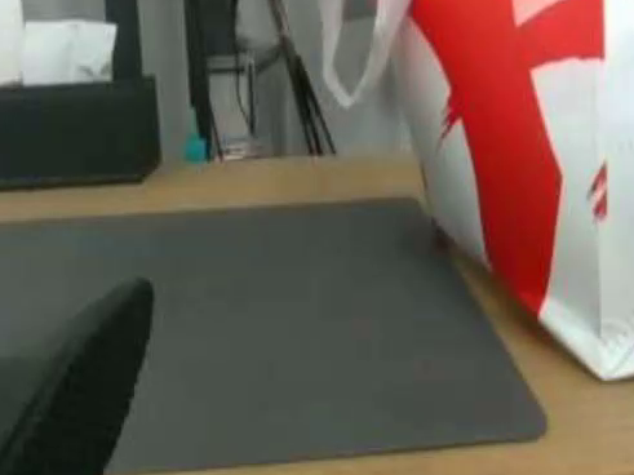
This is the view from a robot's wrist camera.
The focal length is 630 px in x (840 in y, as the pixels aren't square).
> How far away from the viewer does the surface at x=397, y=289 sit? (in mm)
414 millimetres
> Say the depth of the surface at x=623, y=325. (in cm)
28.4 centimetres
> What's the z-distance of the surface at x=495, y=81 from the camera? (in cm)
31.0 centimetres
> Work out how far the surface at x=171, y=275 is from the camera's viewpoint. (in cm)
46.2 centimetres
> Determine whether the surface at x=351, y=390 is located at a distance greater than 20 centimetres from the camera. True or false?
true
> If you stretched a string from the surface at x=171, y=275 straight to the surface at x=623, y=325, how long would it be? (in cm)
30.3 centimetres
